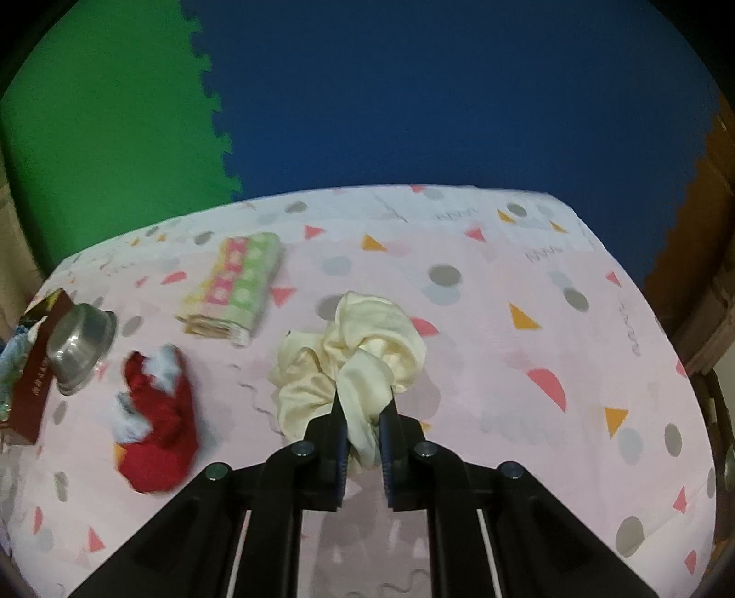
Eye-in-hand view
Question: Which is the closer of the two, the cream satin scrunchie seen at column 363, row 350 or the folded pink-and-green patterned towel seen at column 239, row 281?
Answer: The cream satin scrunchie.

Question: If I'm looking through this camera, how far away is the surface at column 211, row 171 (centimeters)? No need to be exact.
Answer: Around 37 centimetres.

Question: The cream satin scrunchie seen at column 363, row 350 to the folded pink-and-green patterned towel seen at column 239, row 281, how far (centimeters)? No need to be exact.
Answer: Around 17 centimetres.

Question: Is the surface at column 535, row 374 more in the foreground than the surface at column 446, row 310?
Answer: Yes.

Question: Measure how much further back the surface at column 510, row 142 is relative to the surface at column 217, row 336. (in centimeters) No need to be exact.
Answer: Around 11 centimetres.

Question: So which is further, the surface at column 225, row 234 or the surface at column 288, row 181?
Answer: The surface at column 288, row 181.

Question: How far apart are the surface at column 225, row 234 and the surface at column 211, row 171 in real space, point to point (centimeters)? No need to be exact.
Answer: Around 15 centimetres.

